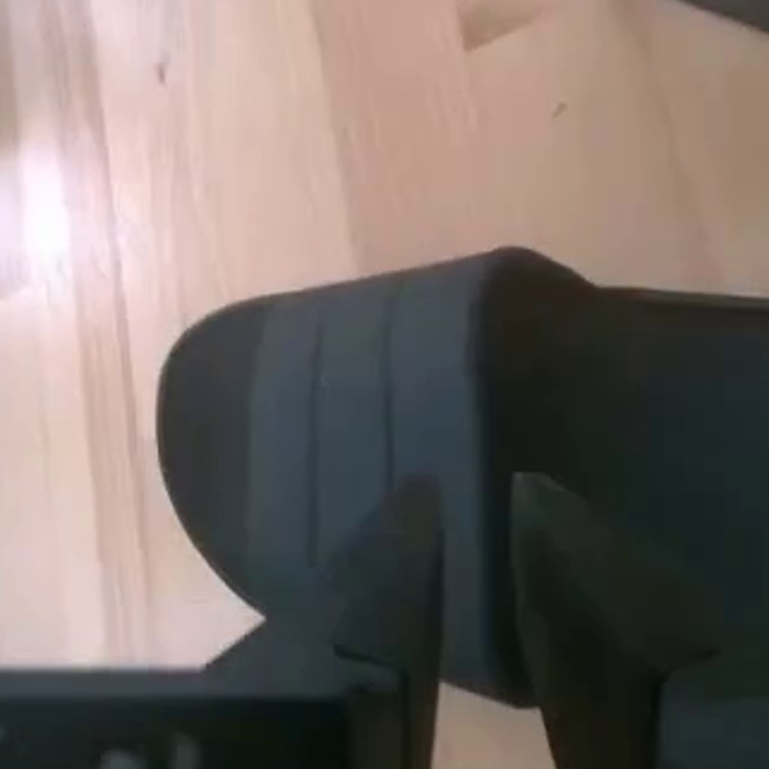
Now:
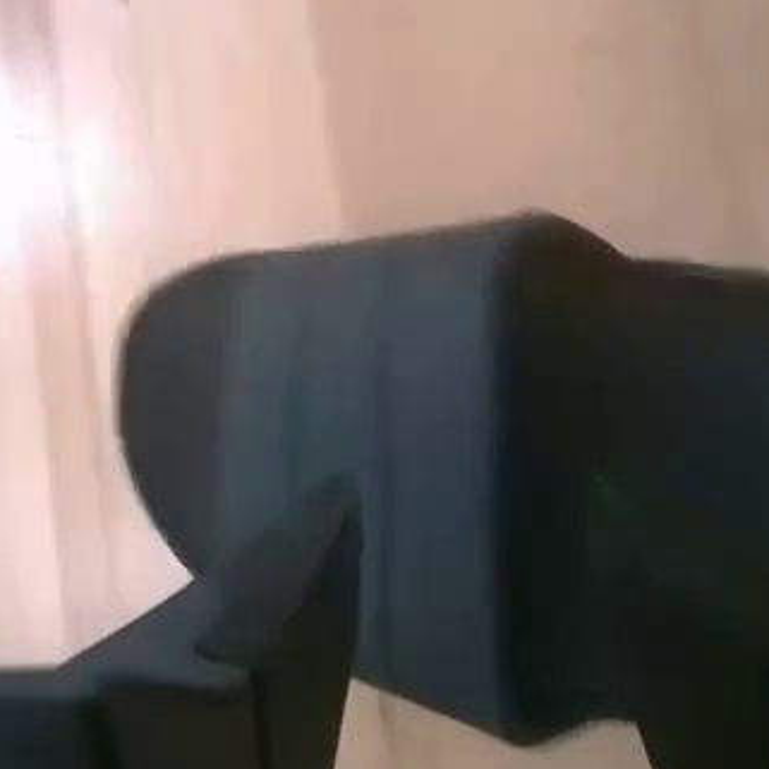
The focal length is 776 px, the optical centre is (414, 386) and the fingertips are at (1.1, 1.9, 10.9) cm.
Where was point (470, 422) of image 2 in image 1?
[463, 426]
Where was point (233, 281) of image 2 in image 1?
[258, 318]
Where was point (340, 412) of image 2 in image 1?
[354, 425]
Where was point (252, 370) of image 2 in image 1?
[275, 398]
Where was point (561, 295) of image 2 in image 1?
[537, 317]
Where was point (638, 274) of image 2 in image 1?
[600, 298]
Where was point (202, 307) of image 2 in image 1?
[232, 344]
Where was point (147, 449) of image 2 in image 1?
[185, 476]
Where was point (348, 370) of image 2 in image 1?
[359, 394]
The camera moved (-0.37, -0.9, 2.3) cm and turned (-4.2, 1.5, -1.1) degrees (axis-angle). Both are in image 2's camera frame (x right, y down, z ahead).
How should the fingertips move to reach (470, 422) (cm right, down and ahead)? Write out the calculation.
Match in image 1: (463, 426)
Lens distortion: small
Corrected for the turn = (463, 426) rotated by (4.2, -1.5, 1.1) degrees = (442, 370)
Parallax in y = 370 - 422 = -52 px
Pixels from centre = 370 - 386 = -16 px
Depth = (focal length * move down - pixels from centre * move ahead) / parallax = (776 * (-0.9) - (-16) * 2.3) / (-52) = (-698.4 - (-36.8)) / (-52) = -661.6 / (-52) = 12.7 cm
Right of the camera = (x - centre x) * depth / focal length = (470 - 414) * 12.7 / 776 = 0.9 cm
Down from the camera = (y - centre y) * depth / focal length = (422 - 386) * 12.7 / 776 = 0.6 cm
Offset = (right, down, depth) - fingertips = (0.9, 0.6, 12.7) - (1.1, 1.9, 10.9) = (-0.2, -1.3, 1.8) cm
Between the fingers? no
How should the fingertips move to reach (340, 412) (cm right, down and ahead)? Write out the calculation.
Match in image 1: (354, 425)
Lens distortion: small
Corrected for the turn = (354, 425) rotated by (4.2, -1.5, 1.1) degrees = (333, 367)
Parallax in y = 367 - 412 = -45 px
Pixels from centre = 367 - 386 = -19 px
Depth = (focal length * move down - pixels from centre * move ahead) / parallax = (776 * (-0.9) - (-19) * 2.3) / (-45) = (-698.4 - (-43.7)) / (-45) = -654.7 / (-45) = 14.5 cm
Right of the camera = (x - centre x) * depth / focal length = (340 - 414) * 14.5 / 776 = -1.4 cm
Down from the camera = (y - centre y) * depth / focal length = (412 - 386) * 14.5 / 776 = 0.5 cm
Offset = (right, down, depth) - fingertips = (-1.4, 0.5, 14.5) - (1.1, 1.9, 10.9) = (-2.5, -1.4, 3.6) cm
Between the fingers? no
